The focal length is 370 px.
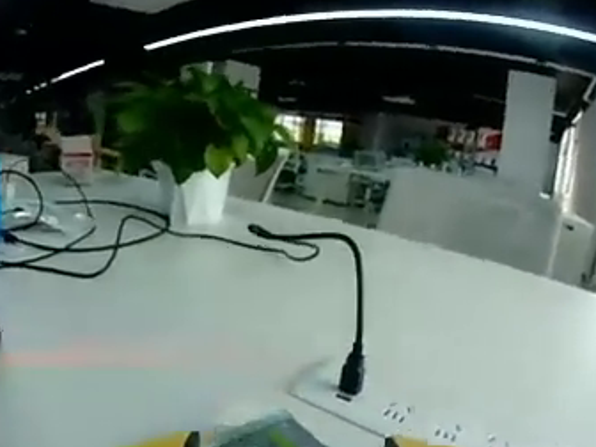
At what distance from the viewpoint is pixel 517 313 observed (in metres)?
0.457

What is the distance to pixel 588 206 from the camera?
11.340 feet

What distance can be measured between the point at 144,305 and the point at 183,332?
72 mm

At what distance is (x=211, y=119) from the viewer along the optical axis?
2.024ft

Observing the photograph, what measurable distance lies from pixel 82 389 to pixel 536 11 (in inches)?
152.79

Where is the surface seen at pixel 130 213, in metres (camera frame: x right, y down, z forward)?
(-0.376, -0.028, 0.786)

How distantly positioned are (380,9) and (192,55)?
10.398 feet

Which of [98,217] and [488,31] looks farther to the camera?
[488,31]

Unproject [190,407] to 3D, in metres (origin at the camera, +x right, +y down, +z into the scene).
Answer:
(-0.077, 0.128, 0.235)

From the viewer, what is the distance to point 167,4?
3.489 metres

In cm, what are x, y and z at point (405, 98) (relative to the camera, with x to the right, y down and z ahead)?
(157.7, -189.0, 524.2)

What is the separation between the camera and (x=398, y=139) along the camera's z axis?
5345mm

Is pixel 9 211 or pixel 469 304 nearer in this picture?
pixel 469 304

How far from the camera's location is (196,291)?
1.415 ft

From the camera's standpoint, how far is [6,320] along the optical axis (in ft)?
0.962

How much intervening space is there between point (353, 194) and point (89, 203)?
141.89 inches

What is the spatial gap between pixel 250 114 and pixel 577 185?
523.3 cm

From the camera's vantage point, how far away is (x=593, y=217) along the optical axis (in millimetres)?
3188

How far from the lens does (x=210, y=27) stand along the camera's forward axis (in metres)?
4.452

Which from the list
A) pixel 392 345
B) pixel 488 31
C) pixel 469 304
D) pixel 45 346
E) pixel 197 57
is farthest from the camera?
pixel 197 57

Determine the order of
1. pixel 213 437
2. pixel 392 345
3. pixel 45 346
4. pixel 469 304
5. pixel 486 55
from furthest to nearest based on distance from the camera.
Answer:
pixel 486 55 → pixel 469 304 → pixel 392 345 → pixel 45 346 → pixel 213 437

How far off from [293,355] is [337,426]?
0.095 m

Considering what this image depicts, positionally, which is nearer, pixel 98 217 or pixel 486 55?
pixel 98 217
